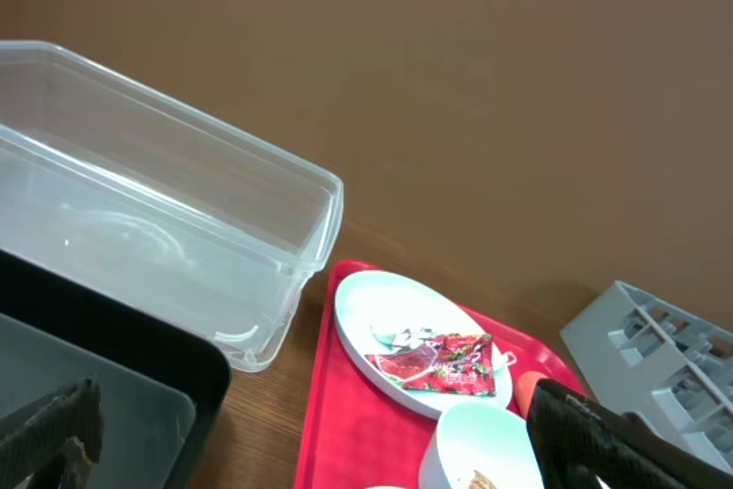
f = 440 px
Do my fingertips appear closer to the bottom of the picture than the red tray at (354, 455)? No
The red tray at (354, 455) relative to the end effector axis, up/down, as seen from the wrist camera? 0.186 meters down
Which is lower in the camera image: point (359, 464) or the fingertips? Point (359, 464)
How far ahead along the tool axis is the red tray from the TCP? Roughly 0.134 meters
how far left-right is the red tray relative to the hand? 0.025 meters right
